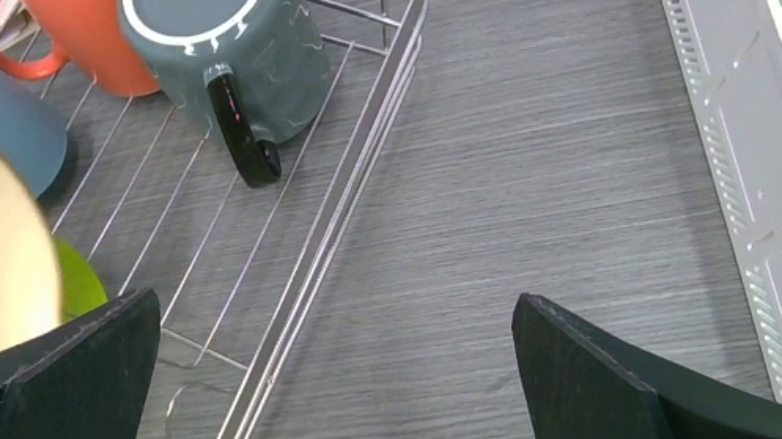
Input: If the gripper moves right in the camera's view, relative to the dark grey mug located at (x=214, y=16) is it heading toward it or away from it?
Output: Away from it
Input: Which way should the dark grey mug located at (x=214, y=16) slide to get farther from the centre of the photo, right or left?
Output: Left
